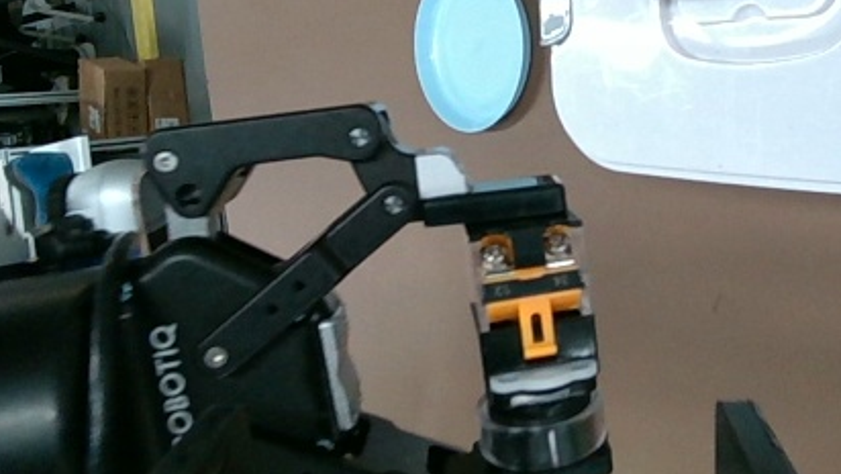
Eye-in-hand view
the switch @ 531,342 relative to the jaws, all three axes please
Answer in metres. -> Move the gripper 0.010 m to the right, 0.002 m up and 0.035 m forward.
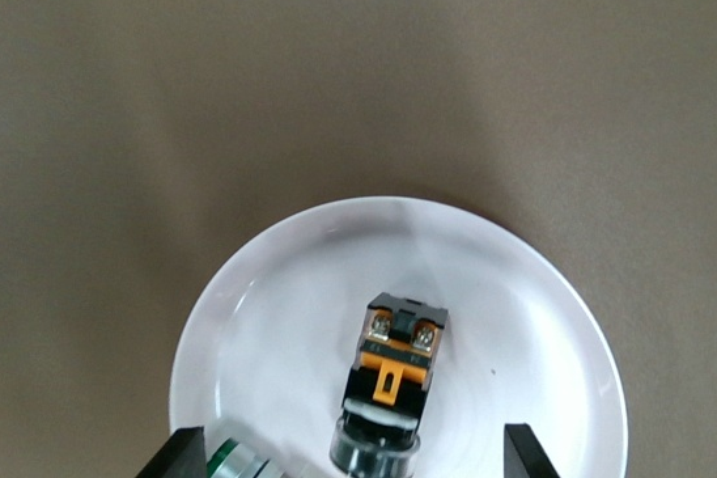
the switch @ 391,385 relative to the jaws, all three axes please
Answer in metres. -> Move the gripper 0.012 m to the right, 0.010 m up and 0.017 m forward.
